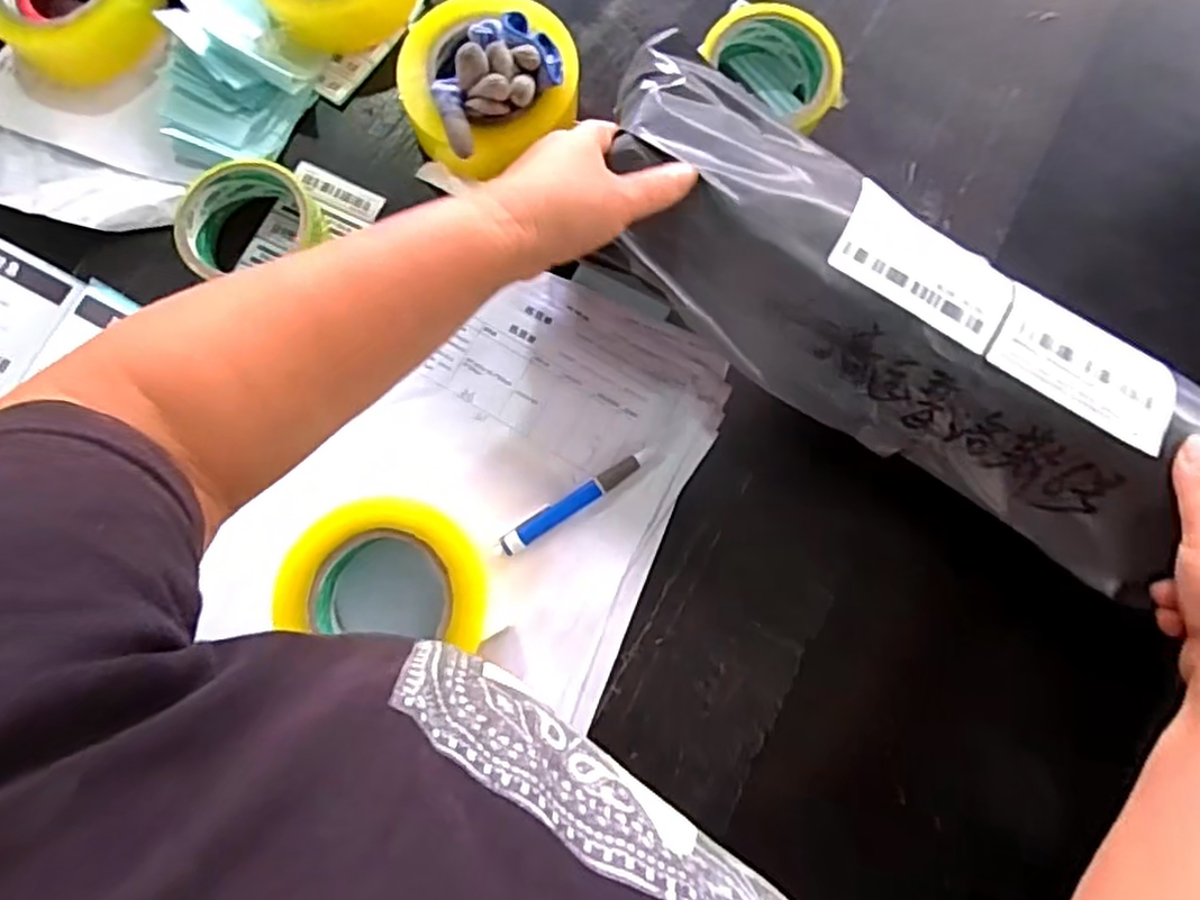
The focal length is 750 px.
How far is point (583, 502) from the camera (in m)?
0.48
